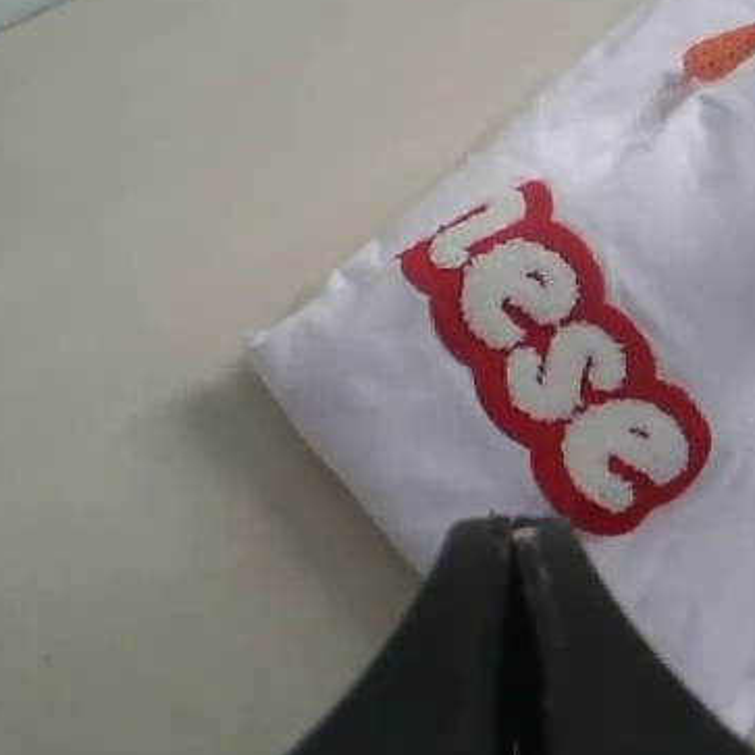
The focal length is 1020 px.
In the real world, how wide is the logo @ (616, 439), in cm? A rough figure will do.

7 cm

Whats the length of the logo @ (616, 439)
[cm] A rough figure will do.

14 cm

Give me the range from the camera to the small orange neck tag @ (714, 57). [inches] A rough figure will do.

19 in

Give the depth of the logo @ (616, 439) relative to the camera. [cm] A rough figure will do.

38 cm

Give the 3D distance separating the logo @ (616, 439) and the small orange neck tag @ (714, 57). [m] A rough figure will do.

0.20 m

